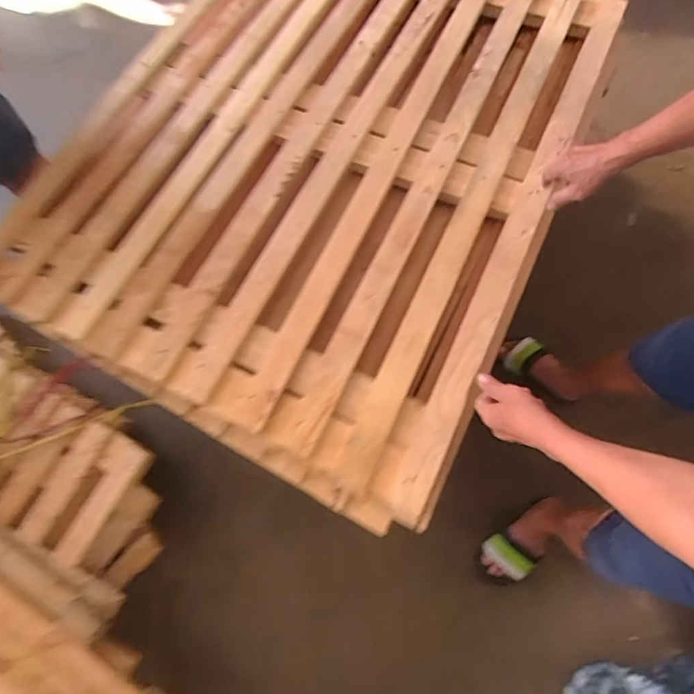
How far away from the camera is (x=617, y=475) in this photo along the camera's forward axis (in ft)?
1.406

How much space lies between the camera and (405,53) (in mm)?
956

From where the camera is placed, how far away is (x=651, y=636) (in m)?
1.116

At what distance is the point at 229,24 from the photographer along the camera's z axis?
41.93 inches

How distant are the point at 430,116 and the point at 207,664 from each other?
1359 millimetres

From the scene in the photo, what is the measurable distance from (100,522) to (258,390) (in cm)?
58.2

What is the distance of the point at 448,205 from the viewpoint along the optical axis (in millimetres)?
860

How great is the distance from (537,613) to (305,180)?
118.6 centimetres

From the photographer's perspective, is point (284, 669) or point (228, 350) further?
point (284, 669)

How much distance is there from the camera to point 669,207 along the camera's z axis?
1.444 m

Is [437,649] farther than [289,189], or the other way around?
[437,649]

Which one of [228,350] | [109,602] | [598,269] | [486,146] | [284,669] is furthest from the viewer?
[598,269]

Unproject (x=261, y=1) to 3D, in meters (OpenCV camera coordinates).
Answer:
(-0.222, -0.899, 1.107)

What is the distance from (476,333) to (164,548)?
3.180 feet

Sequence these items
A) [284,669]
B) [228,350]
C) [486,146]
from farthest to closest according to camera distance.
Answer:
[284,669]
[486,146]
[228,350]

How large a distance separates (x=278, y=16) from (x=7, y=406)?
114.6cm

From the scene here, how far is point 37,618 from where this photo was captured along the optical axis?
0.877 meters

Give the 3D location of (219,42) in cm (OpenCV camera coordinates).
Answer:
(-29.8, -71.5, 100.7)

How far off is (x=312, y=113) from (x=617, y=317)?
1.283 m

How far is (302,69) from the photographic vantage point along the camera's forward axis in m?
0.979

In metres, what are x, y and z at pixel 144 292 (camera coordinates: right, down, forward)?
(-0.368, -0.103, 0.824)

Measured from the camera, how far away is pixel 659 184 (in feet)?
4.600
